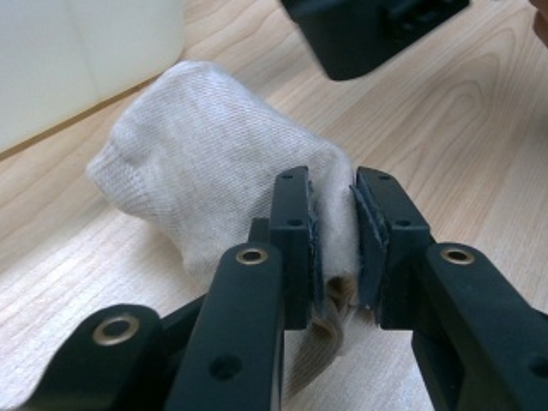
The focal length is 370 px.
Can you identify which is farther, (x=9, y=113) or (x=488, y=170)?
(x=488, y=170)

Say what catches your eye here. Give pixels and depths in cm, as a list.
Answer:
- beige knitted sock (208, 172): 9.3 cm

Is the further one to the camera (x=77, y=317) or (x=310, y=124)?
(x=310, y=124)

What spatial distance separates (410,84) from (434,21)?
0.342 ft

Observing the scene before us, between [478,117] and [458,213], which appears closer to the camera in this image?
[458,213]

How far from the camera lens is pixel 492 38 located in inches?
8.79

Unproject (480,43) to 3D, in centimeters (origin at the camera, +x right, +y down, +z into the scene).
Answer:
(12.8, -10.0, 21.9)

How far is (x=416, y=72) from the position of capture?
7.72 inches

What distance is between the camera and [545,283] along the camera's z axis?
0.133m

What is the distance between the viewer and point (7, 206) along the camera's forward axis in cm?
13.2

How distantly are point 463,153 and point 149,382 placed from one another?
6.41 inches

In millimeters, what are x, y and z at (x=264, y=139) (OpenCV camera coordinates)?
(-2, -16, 94)

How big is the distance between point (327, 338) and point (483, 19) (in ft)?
0.818

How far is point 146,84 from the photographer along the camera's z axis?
16.9 centimetres

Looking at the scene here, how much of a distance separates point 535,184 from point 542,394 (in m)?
0.154

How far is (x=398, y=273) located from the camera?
0.230ft

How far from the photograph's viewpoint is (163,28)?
0.154m

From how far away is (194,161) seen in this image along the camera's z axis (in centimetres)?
9.3
